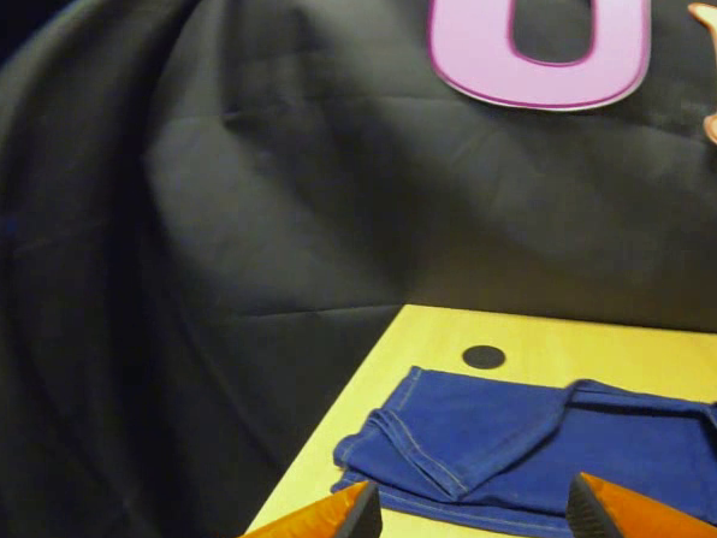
Operator: Which of the spot at pixel (x=551, y=456) or the spot at pixel (x=378, y=90) is the shorter distance from the camera?
Robot: The spot at pixel (x=551, y=456).
Operator: Please compute the straight-line distance between the spot at pixel (x=403, y=125) and the spot at pixel (x=551, y=456). Roughly is fine.
Robot: 18in.
Operator: Give an estimate of the distance between the spot at pixel (x=644, y=439) and the spot at pixel (x=610, y=318). Roughly is fine.
Robot: 11in.
Operator: Has the spot at pixel (x=610, y=318) got more than 9in of space between it and the camera? (Y/N)
Robot: Y.
Operator: Of the spot at pixel (x=403, y=125) and the spot at pixel (x=235, y=289), which one is farther from the camera?
Robot: The spot at pixel (x=235, y=289).
